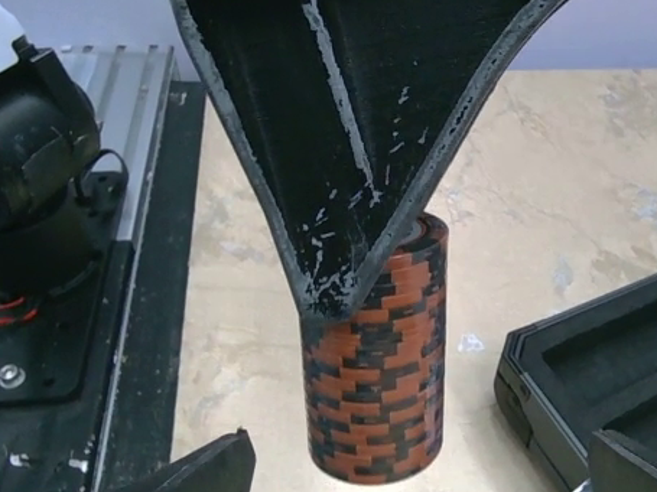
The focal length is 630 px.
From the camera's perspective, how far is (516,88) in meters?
0.612

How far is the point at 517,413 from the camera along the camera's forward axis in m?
0.323

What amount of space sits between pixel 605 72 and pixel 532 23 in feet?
1.970

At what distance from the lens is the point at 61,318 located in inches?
16.13

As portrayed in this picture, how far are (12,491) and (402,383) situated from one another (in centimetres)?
27.0

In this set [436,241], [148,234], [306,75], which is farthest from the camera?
[148,234]

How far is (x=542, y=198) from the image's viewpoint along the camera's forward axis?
493 millimetres

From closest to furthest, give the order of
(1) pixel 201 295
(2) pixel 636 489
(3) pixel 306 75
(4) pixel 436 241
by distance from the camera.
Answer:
(2) pixel 636 489, (3) pixel 306 75, (4) pixel 436 241, (1) pixel 201 295

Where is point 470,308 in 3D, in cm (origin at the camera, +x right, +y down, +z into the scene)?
(9.6, 4.2, 41.4)

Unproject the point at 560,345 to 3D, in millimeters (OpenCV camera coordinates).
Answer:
(128, 55, 328)

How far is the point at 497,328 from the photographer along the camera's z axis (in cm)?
40.1

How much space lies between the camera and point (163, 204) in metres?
0.506

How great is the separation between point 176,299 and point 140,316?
2.5cm

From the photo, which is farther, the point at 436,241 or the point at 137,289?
the point at 137,289

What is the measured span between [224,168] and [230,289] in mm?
134

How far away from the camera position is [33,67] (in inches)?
13.44

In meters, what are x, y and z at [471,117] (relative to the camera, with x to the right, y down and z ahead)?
(0.028, -0.025, 0.118)

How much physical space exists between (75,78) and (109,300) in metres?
0.285

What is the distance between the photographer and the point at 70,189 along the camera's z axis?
406 millimetres

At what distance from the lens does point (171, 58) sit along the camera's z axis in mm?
650

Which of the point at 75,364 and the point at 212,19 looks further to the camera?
the point at 75,364

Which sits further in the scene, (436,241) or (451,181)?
(451,181)

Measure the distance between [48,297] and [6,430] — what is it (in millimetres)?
88
